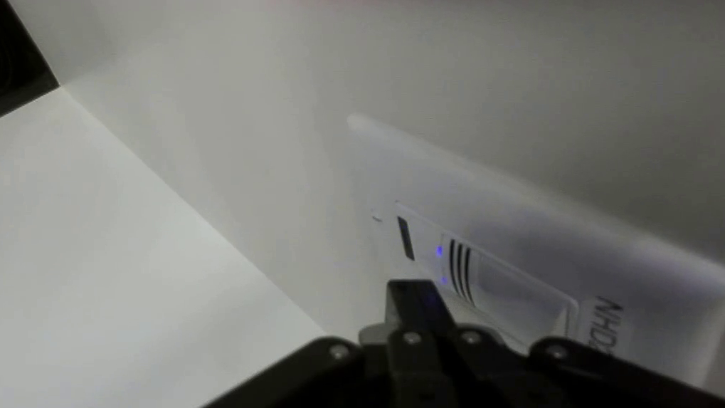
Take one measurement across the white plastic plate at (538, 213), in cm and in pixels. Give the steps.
Real size ≈ 12.3 cm
Opposite edges: (355, 199), (718, 345)
Size in pixels = √((718 − 355)² + (345 − 199)²) = 391 px
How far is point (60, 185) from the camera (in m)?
0.585
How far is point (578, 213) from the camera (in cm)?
11.7
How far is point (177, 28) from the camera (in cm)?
26.2
